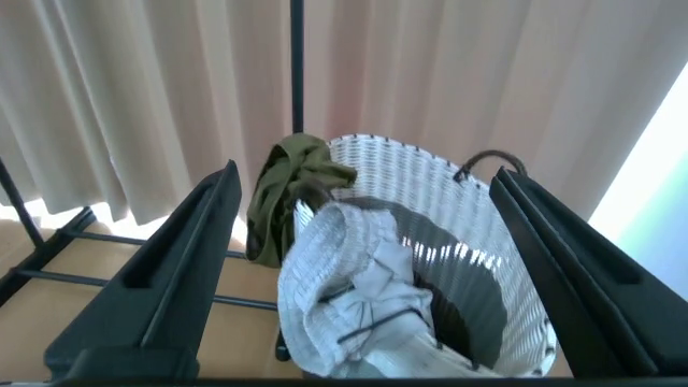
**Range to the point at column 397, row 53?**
roughly 836 mm

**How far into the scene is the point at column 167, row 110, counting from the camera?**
roughly 900 mm

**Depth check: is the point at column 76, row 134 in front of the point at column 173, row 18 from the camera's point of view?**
no

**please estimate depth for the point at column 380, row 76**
roughly 868 mm

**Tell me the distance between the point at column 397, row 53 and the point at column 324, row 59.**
roughly 176 mm

